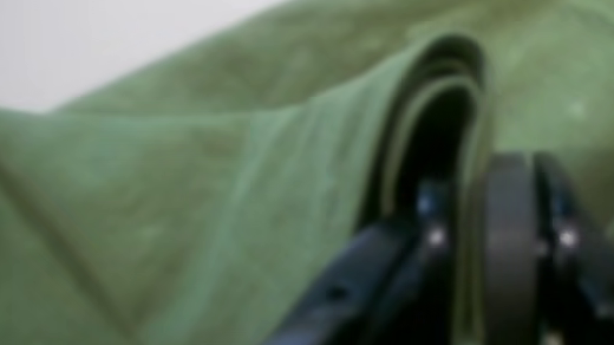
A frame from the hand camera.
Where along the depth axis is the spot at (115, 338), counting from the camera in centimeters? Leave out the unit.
15.6
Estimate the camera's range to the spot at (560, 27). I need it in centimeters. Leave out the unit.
14.9
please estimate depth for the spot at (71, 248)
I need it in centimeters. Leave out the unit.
16.4
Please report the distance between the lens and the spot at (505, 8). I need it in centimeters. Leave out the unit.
15.6
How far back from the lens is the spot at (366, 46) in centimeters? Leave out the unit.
16.2
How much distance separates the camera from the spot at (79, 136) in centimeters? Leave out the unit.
17.1
